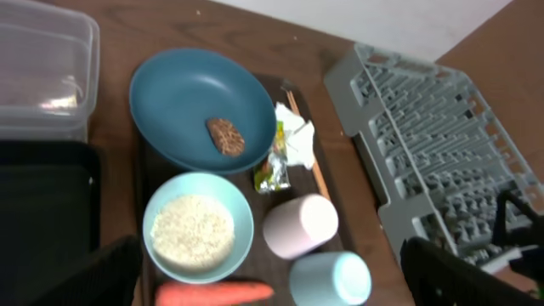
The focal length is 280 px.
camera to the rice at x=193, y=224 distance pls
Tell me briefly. The rice at x=193, y=224 sits 12.8 in from the camera.
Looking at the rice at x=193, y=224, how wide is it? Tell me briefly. To grasp the rice at x=193, y=224, the gripper must open about 3.7 in.
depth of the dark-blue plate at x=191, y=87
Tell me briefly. The estimated depth of the dark-blue plate at x=191, y=87 from the camera is 16.6 in.
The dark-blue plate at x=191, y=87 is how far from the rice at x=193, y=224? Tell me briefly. The estimated distance from the dark-blue plate at x=191, y=87 to the rice at x=193, y=224 is 8.3 in.
